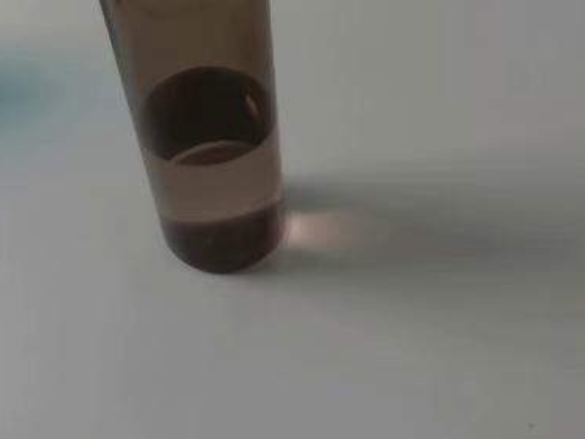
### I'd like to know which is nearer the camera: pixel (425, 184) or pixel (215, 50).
Pixel (215, 50).

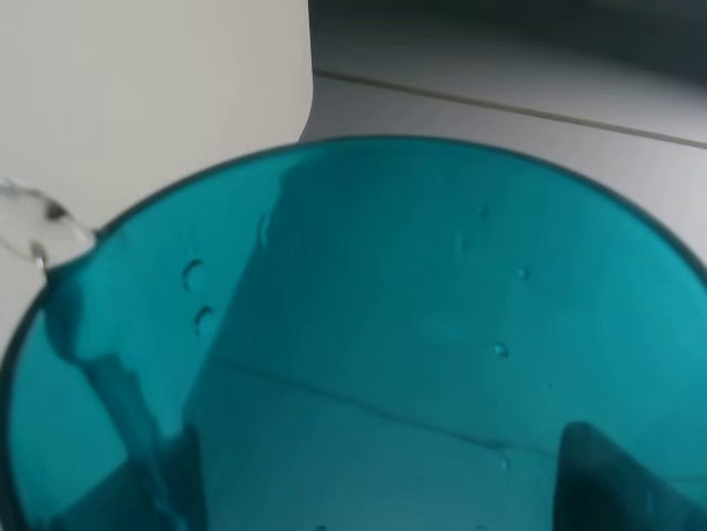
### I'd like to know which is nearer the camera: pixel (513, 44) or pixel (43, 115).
Pixel (43, 115).

